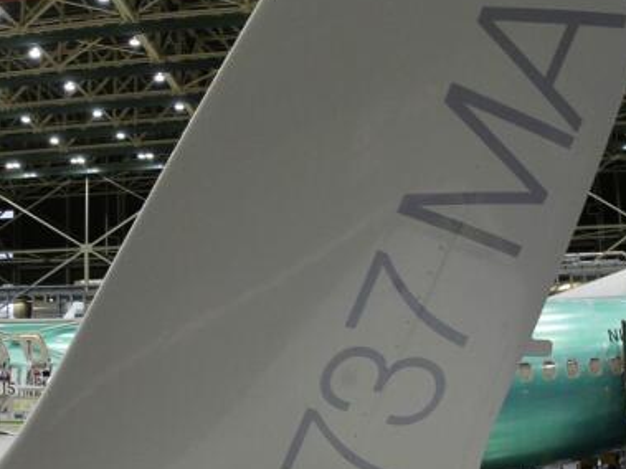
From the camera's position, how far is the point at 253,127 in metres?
2.01

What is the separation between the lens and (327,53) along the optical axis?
6.58 feet

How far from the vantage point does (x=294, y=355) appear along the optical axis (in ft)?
7.49

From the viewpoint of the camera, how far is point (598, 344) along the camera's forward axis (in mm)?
13201

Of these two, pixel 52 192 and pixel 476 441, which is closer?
pixel 476 441

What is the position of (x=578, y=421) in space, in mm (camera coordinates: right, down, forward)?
(4712, 3390, 13046)

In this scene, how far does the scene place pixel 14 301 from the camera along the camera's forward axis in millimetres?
35455

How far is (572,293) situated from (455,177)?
15331mm

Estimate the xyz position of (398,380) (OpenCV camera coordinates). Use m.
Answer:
(0.28, 0.49, 2.35)

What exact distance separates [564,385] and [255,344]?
38.6 ft

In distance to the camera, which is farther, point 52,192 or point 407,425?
point 52,192

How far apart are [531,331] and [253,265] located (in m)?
0.98

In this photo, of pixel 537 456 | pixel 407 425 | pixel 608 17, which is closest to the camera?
pixel 608 17

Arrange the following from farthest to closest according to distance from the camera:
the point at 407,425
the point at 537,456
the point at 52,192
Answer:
1. the point at 52,192
2. the point at 537,456
3. the point at 407,425

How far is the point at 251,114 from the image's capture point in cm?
200

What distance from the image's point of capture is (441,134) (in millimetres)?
2093

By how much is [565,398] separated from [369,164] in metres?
11.9

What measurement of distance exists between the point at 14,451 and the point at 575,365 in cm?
1209

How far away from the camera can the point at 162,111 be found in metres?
30.9

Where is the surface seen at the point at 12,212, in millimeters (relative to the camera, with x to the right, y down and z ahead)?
(-19464, -1437, 42831)

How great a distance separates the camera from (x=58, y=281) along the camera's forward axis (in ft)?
141

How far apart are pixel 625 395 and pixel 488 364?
12.3 meters
